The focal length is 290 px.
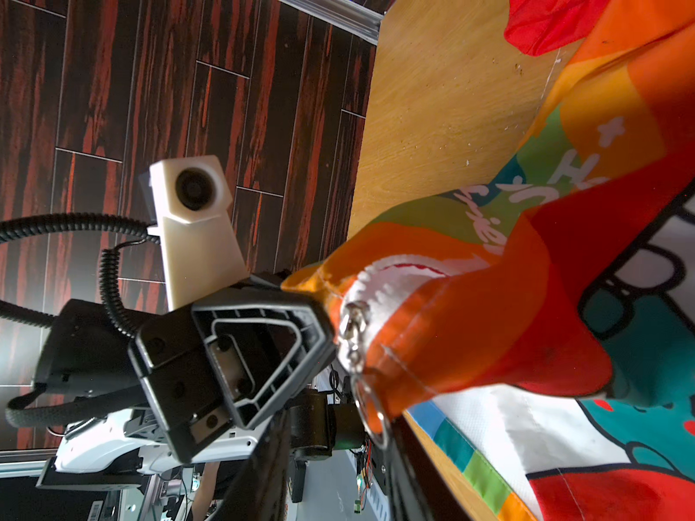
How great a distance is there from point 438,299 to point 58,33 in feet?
2.72

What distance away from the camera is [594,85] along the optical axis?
182 mm

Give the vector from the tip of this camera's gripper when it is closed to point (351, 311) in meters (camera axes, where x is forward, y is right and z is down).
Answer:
(0.002, 0.007, -0.034)

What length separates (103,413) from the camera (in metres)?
0.16

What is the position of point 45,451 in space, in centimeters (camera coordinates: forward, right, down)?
(58.7, -64.1, 37.8)

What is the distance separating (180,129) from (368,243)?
671 millimetres

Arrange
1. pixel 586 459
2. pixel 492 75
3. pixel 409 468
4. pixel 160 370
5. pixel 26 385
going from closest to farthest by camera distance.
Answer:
pixel 409 468
pixel 160 370
pixel 586 459
pixel 492 75
pixel 26 385

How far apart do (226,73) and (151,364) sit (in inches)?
27.02

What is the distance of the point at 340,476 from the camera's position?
0.56 metres

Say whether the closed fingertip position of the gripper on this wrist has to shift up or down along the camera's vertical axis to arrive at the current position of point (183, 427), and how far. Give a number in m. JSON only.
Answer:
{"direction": "down", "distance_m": 0.027}

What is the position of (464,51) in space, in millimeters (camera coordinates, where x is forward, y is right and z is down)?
(387, 151, -257)

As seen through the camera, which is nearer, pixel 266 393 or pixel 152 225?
pixel 266 393

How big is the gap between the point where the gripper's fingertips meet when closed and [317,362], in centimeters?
2.7

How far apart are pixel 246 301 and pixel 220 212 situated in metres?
0.06

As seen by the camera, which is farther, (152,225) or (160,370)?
(152,225)

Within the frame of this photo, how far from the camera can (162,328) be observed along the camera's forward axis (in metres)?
0.14

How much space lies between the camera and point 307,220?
29.04 inches

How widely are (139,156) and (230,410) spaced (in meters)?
0.64

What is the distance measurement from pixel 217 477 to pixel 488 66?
0.91 m

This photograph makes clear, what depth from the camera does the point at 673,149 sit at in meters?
0.17

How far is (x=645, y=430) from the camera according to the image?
179mm

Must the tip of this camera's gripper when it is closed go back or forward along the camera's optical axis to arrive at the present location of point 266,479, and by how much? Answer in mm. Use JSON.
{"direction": "back", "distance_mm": 27}

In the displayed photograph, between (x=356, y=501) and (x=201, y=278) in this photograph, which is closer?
(x=201, y=278)

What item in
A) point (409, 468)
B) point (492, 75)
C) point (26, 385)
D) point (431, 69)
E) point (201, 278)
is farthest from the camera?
point (26, 385)

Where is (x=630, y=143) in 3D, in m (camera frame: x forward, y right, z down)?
(0.182, 0.168, -0.066)

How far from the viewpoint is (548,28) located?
0.26 m

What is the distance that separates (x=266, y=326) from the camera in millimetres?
153
